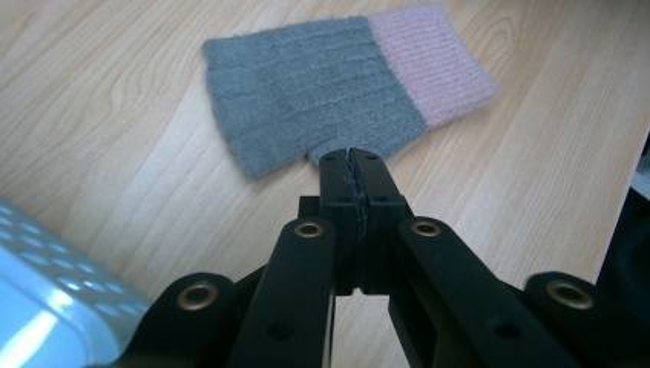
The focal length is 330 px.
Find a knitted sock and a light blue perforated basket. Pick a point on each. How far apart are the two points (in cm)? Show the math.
Knitted sock: pixel (324, 86), depth ≈ 19.5 cm
Light blue perforated basket: pixel (72, 310), depth ≈ 7.8 cm
Gap in the image plane ≈ 10.5 cm
Depth gap = 19.5 − 7.8 = 11.7 cm
Total distance = √(gap in the image plane² + depth gap²) = √(10.5² + 11.7²) = 15.7 cm
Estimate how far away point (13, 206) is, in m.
0.16
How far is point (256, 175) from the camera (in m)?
0.18
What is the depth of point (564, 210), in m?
0.19
